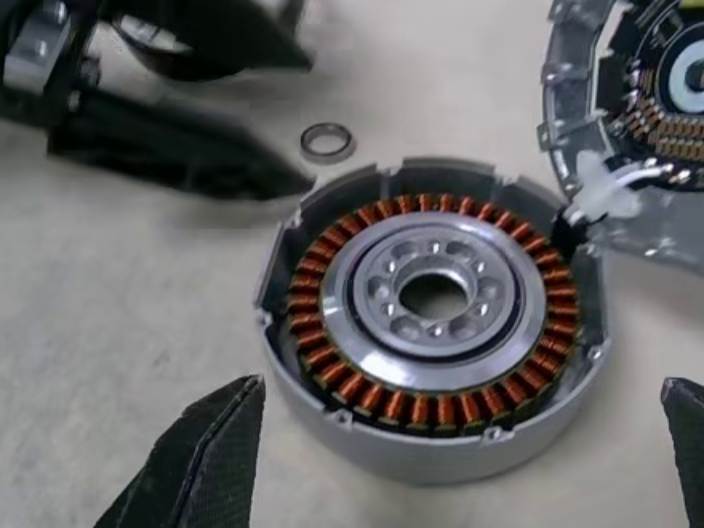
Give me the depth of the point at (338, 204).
17.7 cm
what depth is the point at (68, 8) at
17.1 cm
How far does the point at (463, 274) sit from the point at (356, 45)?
14.9 cm
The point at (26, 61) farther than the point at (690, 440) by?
8.1 cm
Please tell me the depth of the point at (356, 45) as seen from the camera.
27.1 cm
